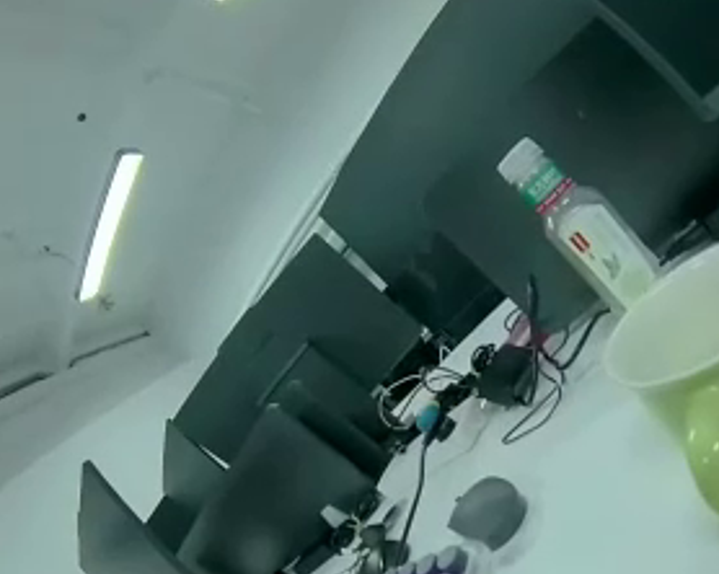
What's the camera depth reading for the point at 91,427? Use a full sentence.
Answer: The distance from the camera to the point at 91,427 is 3.06 meters.
Distance between the point at 104,427 and the point at 541,117 please
Use a full sentence.
Answer: From the point at 104,427 to the point at 541,117 it is 3.90 meters.
What's the distance to the point at 619,78 from the camera position? Use a full sentence.
Answer: The distance between the lens and the point at 619,78 is 0.38 meters.
how far is it the point at 334,161 to the point at 272,169
Use a full sentence.
Answer: Going straight from the point at 334,161 to the point at 272,169 covers 0.56 meters.
Determine whether the point at 541,117 is located at a distance greater than 0.59 meters from the camera.
Answer: No.
distance from camera to the point at 68,497? Use a full sentence.
Answer: The point at 68,497 is at a depth of 2.43 meters.
How much distance separates the camera from the point at 104,427? Use a full sentence.
Answer: From where the picture was taken, the point at 104,427 is about 3.12 meters away.
